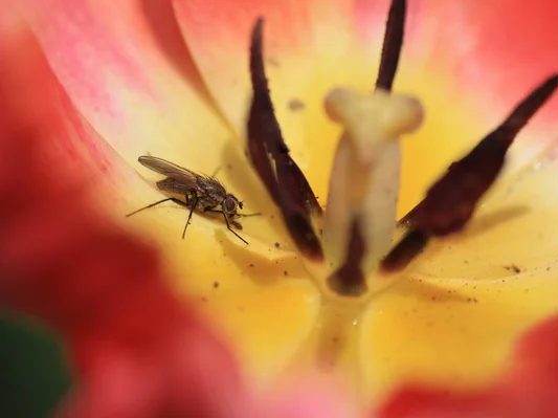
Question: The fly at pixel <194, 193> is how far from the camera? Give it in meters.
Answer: 0.104 m.

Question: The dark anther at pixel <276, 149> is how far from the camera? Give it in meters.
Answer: 0.101 m.

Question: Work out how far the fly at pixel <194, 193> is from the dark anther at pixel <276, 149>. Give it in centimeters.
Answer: 0.7 cm.

